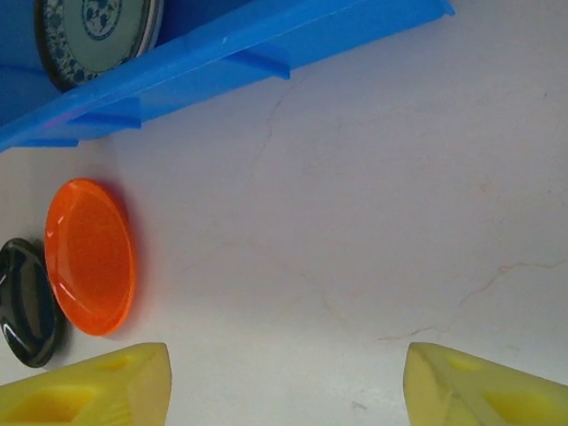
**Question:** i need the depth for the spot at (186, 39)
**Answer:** roughly 19.0 cm

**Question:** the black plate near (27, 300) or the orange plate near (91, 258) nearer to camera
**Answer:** the orange plate

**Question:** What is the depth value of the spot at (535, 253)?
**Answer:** roughly 20.4 cm

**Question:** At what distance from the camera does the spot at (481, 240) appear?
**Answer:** roughly 21.8 cm

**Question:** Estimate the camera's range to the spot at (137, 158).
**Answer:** roughly 37.2 cm

